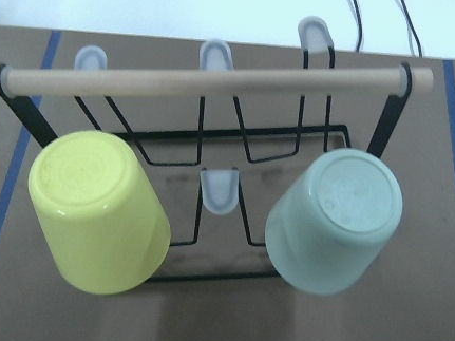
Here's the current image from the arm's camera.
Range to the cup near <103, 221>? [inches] 10.2 inches.
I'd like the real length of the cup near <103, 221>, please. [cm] 10.4 centimetres.
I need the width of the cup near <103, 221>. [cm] 6.2 centimetres.
